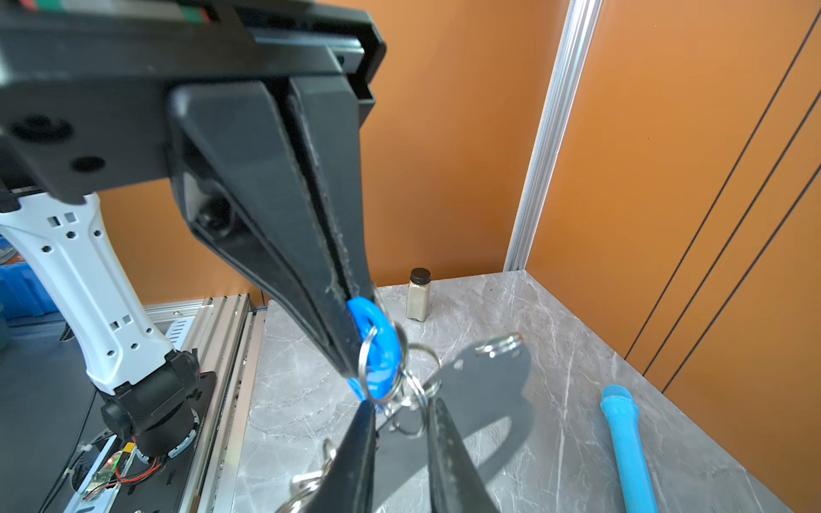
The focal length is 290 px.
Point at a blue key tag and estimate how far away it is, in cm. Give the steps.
Position in the image: (382, 355)
Edges: (367, 299), (389, 390)
Size in the image = sqrt((389 - 367)^2 + (390 - 299)^2) = 94 px
True size: about 3.0 cm
Distance from the camera = focal length * true size / size in the image = 290 * 3.0 / 94 = 9.3 cm
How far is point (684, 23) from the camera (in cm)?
45.4
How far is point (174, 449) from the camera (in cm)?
38.1
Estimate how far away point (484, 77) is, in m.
0.611
